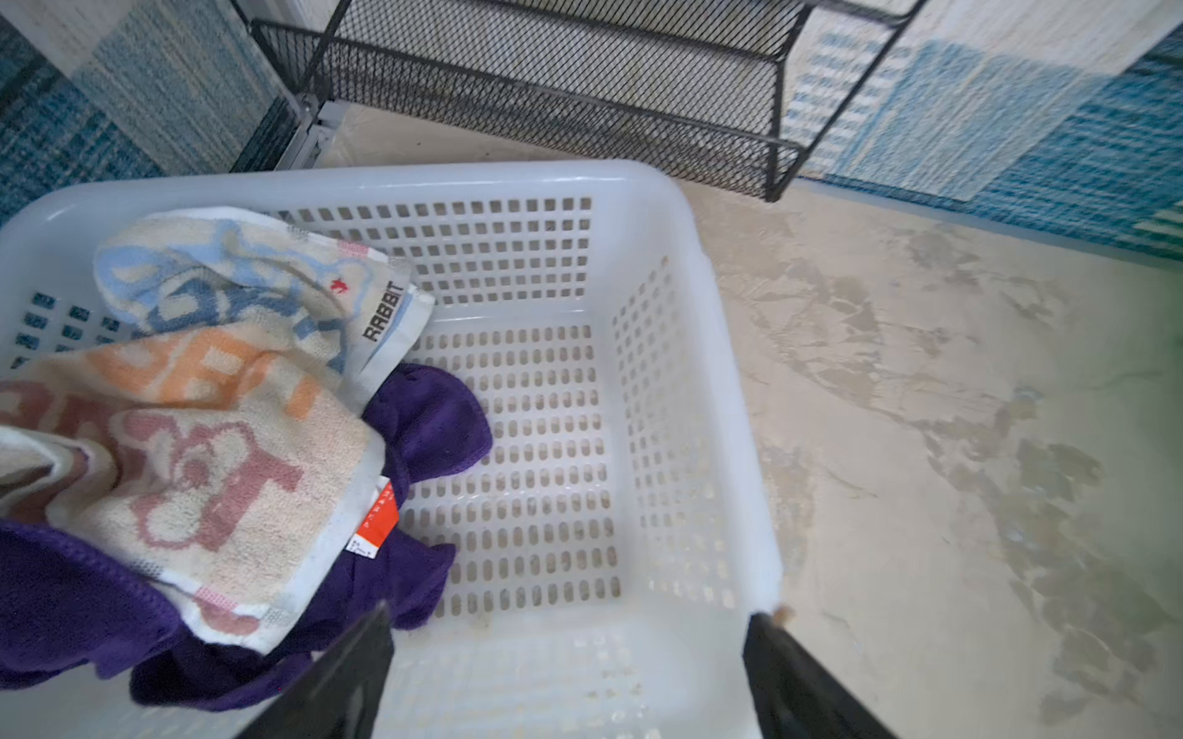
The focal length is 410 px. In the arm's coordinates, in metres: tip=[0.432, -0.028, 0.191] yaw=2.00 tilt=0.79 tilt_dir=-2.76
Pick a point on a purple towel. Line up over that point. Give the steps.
Purple towel: pixel (429, 422)
Going straight down, the gripper lands at: (551, 537)
Gap right in the picture ≈ -0.080 m
Gap up in the picture ≈ 0.067 m
Picture right, in the arm's axes = (cos(yaw), sin(yaw)) = (cos(2.00), sin(2.00)) = (-0.416, 0.909)
Picture up, in the arm's axes = (-sin(yaw), cos(yaw)) = (-0.909, -0.416)
Move = gap right · picture right + gap up · picture up = -0.080 · (-0.416, 0.909) + 0.067 · (-0.909, -0.416) = (-0.028, -0.101) m
Goal = tip + move = (0.432, -0.028) + (-0.028, -0.101) = (0.404, -0.129) m
Length of the move = √((-0.028)² + (-0.101)²) = 0.105 m
Already lined up (within 0.02 m)? 0.105 ≥ 0.02, so no
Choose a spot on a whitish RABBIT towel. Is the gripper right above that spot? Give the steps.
Whitish RABBIT towel: pixel (211, 448)
Going straight down, the gripper lands at: (551, 537)
Gap right in the picture ≈ -0.153 m
Gap up in the picture ≈ 0.043 m
Picture right, in the arm's axes = (cos(yaw), sin(yaw)) = (cos(2.00), sin(2.00)) = (-0.416, 0.909)
Picture up, in the arm's axes = (-sin(yaw), cos(yaw)) = (-0.909, -0.416)
Move = gap right · picture right + gap up · picture up = -0.153 · (-0.416, 0.909) + 0.043 · (-0.909, -0.416) = (0.025, -0.157) m
Goal = tip + move = (0.432, -0.028) + (0.025, -0.157) = (0.457, -0.185) m
Length of the move = √(0.025² + (-0.157)²) = 0.159 m
Lined up (within 0.02 m)? 0.159 ≥ 0.02, so no
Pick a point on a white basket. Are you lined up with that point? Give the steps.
White basket: pixel (448, 176)
Going straight down, the gripper lands at: (551, 537)
Gap right in the picture ≈ -0.058 m
Gap up in the picture ≈ 0.177 m
Picture right, in the arm's axes = (cos(yaw), sin(yaw)) = (cos(2.00), sin(2.00)) = (-0.416, 0.909)
Picture up, in the arm's axes = (-sin(yaw), cos(yaw)) = (-0.909, -0.416)
Move = gap right · picture right + gap up · picture up = -0.058 · (-0.416, 0.909) + 0.177 · (-0.909, -0.416) = (-0.137, -0.126) m
Goal = tip + move = (0.432, -0.028) + (-0.137, -0.126) = (0.295, -0.154) m
Length of the move = √((-0.137)² + (-0.126)²) = 0.186 m
Lined up (within 0.02 m)? 0.186 ≥ 0.02, so no
